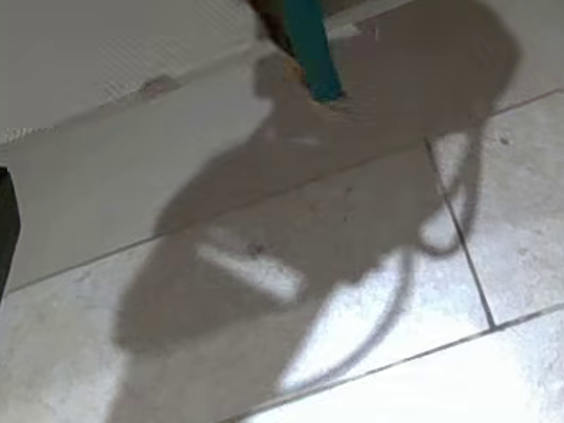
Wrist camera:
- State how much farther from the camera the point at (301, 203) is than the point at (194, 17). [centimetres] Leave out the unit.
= 43.1
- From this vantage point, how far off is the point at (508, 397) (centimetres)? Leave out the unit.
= 66.8
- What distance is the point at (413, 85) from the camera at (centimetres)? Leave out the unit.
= 63.9
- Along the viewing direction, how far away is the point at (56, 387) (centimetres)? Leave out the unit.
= 70.5
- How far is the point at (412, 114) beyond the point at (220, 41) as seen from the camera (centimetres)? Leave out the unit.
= 39.5
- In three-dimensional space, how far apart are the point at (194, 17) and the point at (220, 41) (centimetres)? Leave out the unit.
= 0.9
